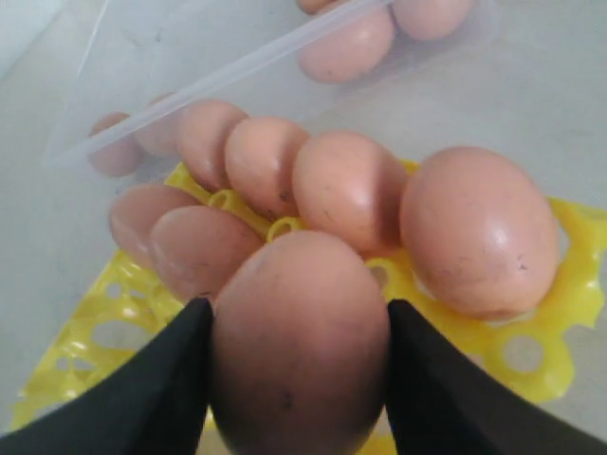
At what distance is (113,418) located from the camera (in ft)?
0.223

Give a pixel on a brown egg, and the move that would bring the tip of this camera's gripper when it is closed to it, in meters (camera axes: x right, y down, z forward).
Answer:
(299, 360), offset (0.000, -0.003, -0.032)

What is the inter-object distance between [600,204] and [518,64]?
0.085 meters

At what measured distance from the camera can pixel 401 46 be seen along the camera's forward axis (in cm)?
24.3

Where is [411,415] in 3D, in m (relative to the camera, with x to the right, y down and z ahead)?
(0.022, 0.042, 0.095)

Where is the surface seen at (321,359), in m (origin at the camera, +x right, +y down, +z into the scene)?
(0.004, 0.028, 0.088)

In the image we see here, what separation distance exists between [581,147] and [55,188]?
1.473 ft

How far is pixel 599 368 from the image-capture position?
0.481 ft

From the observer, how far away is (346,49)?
0.783 feet

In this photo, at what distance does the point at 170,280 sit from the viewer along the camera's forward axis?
0.633 ft

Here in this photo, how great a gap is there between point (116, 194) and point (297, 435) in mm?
335

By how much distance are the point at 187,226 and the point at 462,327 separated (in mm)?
113

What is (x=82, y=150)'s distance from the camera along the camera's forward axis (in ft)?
1.029

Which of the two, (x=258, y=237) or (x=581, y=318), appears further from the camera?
(x=258, y=237)

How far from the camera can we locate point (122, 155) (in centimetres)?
31.9

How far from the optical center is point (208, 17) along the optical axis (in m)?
0.449

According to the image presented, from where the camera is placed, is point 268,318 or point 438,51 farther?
point 438,51

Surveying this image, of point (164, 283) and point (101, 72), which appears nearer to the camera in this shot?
point (164, 283)
